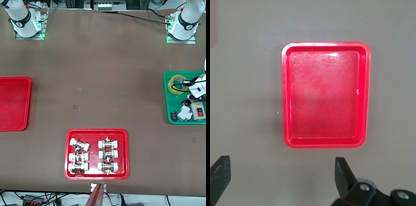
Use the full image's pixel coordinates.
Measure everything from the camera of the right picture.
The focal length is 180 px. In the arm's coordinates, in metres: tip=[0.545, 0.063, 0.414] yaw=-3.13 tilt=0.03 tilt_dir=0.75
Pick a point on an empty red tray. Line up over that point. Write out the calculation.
Empty red tray: at (325, 141)
Spot straight below the gripper: (294, 96)
Gap right in the picture ≈ 0.099 m
Gap up in the picture ≈ -0.147 m
Picture right, in the arm's axes = (cos(yaw), sin(yaw)) = (cos(-3.13), sin(-3.13)) = (-1.000, -0.012)
Picture up, in the arm's axes = (-sin(yaw), cos(yaw)) = (0.012, -1.000)
Move = gap right × picture right + gap up × picture up = 0.099 × (-1.000, -0.012) + (-0.147) × (0.012, -1.000) = (-0.101, 0.146) m
Target = tip + move = (0.545, 0.063) + (-0.101, 0.146) = (0.444, 0.209) m
Distance to move = √((-0.101)² + 0.146²) = 0.178 m
Already lined up (within 0.02 m)? 0.178 ≥ 0.02, so no
